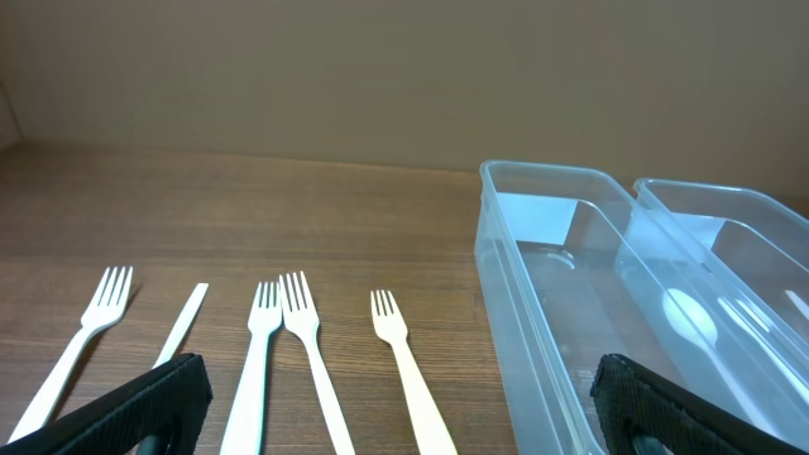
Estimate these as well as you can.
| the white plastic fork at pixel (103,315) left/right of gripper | left |
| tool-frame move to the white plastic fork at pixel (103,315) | 9.5 in left / 5.2 in down / 7.4 in forward |
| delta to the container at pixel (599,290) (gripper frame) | 7.6 in right / 6.4 in down / 10.5 in forward |
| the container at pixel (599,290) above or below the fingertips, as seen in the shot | above |
